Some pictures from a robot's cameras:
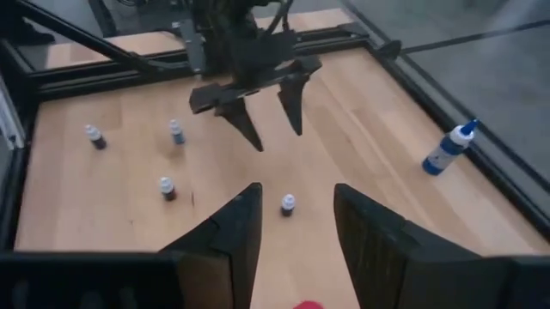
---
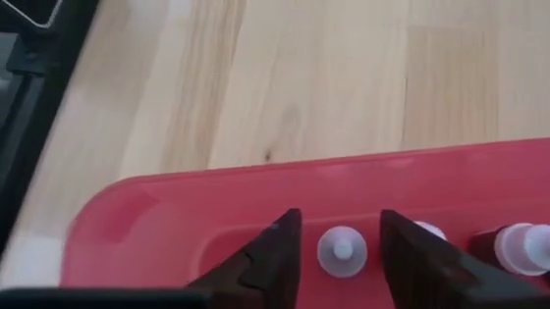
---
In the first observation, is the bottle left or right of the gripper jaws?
right
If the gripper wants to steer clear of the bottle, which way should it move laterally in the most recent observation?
left
